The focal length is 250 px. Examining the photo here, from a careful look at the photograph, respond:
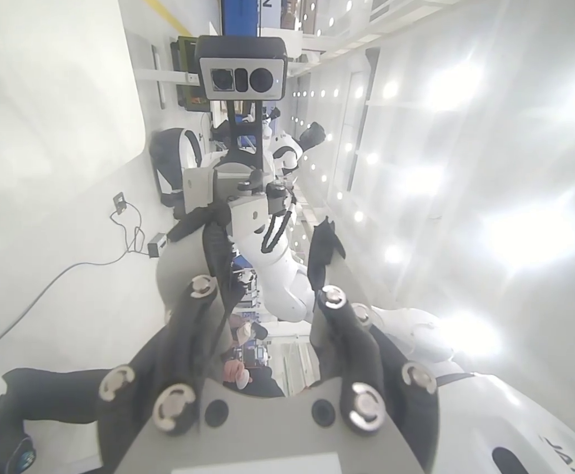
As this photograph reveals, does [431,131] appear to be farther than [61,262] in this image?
Yes

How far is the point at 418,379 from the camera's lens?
0.072m

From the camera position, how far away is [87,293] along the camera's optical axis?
49.74 inches

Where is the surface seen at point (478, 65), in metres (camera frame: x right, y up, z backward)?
(3.038, 2.750, -4.107)

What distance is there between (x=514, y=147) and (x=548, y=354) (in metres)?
2.948

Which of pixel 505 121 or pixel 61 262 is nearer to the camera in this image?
pixel 61 262

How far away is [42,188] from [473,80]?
569.9cm

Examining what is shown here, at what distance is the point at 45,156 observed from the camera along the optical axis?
0.754 ft

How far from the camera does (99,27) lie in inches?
12.40

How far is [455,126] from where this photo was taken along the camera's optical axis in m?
4.451

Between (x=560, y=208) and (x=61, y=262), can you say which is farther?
(x=560, y=208)

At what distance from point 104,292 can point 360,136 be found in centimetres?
635.1

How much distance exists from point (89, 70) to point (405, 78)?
636.5 cm

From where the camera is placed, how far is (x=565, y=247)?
3.382m

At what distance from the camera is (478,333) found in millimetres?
4378

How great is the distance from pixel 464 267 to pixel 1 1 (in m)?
5.474

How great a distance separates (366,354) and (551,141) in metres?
4.957

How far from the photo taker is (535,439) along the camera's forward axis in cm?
29.5

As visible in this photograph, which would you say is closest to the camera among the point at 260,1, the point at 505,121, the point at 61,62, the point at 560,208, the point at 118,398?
the point at 118,398

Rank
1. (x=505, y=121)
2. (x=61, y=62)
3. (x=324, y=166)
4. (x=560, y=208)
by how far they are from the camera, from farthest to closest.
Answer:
(x=324, y=166)
(x=505, y=121)
(x=560, y=208)
(x=61, y=62)

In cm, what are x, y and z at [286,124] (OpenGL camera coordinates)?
(-3.8, 294.6, -647.1)

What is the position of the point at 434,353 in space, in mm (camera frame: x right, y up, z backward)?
(270, -215, -471)

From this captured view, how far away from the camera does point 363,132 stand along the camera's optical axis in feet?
20.410
